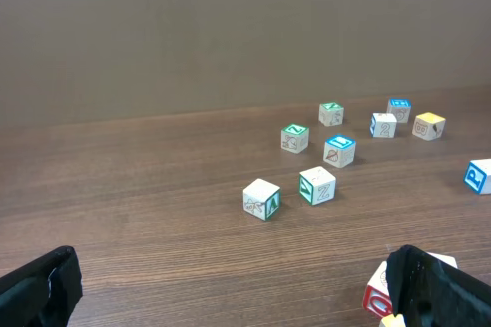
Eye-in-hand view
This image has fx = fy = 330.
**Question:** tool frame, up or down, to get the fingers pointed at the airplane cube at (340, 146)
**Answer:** down

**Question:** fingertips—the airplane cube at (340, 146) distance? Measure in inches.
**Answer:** 14.1 in

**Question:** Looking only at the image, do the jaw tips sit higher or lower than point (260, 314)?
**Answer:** higher

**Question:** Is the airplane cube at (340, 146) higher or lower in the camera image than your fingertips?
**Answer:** higher

